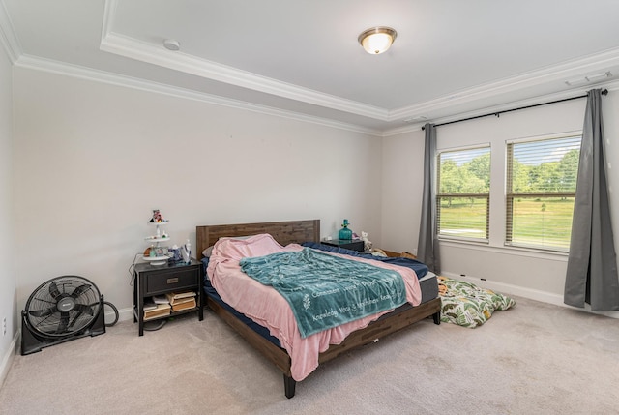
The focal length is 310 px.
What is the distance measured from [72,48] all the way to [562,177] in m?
5.36

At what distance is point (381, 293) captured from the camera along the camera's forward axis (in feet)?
8.36

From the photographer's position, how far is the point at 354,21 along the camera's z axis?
2459 mm

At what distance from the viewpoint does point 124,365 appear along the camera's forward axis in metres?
2.42

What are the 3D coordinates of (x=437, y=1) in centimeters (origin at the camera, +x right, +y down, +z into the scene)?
(92, -148, 221)

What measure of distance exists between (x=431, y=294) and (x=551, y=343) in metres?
1.07

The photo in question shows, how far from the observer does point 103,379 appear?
2232 mm

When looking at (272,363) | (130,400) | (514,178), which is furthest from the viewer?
(514,178)

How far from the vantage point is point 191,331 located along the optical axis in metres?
3.02

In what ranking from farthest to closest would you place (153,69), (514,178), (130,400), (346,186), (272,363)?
(346,186) > (514,178) > (153,69) > (272,363) > (130,400)

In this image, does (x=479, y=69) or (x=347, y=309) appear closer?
(x=347, y=309)

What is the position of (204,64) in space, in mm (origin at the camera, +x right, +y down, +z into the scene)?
(-1076, -1468, 3158)

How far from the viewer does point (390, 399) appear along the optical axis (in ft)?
6.68

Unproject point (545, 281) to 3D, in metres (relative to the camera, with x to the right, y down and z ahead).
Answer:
(2.99, 0.93, 3.89)

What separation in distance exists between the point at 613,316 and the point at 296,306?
369 cm

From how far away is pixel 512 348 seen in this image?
8.83 feet

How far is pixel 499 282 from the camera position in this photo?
4301 millimetres

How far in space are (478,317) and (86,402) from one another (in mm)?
3390

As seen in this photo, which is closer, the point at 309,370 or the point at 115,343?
the point at 309,370

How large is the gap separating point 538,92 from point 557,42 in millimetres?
1052

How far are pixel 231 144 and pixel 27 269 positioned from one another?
242cm

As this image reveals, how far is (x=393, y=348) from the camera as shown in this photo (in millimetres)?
2701

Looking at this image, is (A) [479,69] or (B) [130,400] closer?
(B) [130,400]
